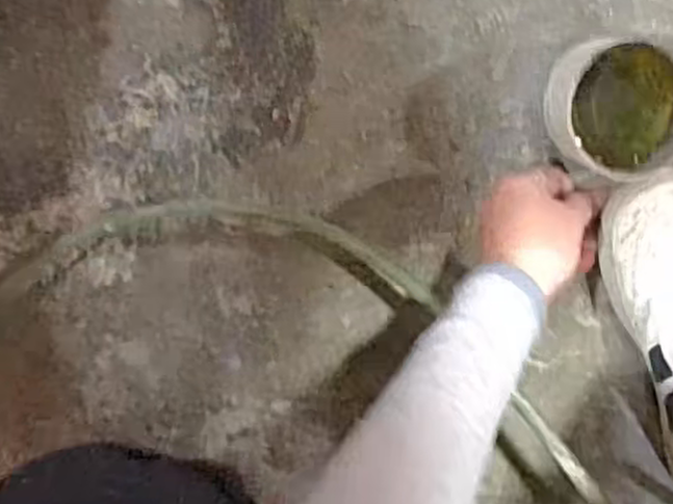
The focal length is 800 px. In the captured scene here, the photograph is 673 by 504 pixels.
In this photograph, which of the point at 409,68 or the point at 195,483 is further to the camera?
the point at 409,68

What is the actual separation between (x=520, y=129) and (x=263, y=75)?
0.168 m

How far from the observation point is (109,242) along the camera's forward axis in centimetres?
56.2

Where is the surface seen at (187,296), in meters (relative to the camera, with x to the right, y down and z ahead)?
(-0.093, 0.026, 0.565)

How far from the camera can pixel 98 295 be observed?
57.2 centimetres

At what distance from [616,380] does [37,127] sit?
41.5 centimetres

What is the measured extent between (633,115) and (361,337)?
9.20 inches

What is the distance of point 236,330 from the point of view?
569 mm

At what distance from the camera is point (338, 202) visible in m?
0.535

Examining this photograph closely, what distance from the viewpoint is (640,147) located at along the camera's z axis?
474mm

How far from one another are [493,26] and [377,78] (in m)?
0.082

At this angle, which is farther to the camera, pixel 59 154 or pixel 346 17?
pixel 59 154

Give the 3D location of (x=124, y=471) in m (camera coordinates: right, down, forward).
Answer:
(-0.099, 0.105, 0.443)

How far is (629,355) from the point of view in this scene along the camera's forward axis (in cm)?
53.1

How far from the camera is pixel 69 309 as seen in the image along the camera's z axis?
1.898 ft

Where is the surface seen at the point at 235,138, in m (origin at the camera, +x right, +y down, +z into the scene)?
(-0.062, -0.075, 0.532)

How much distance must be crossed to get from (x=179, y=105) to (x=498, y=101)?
203 millimetres

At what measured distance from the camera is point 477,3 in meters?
0.485

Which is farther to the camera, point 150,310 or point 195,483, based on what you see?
point 150,310

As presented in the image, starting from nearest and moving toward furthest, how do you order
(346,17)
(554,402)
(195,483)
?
(195,483), (346,17), (554,402)

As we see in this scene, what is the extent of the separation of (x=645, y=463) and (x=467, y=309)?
235mm

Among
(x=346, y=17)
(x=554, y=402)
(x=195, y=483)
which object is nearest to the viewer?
(x=195, y=483)

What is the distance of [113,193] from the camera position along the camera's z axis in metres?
0.554
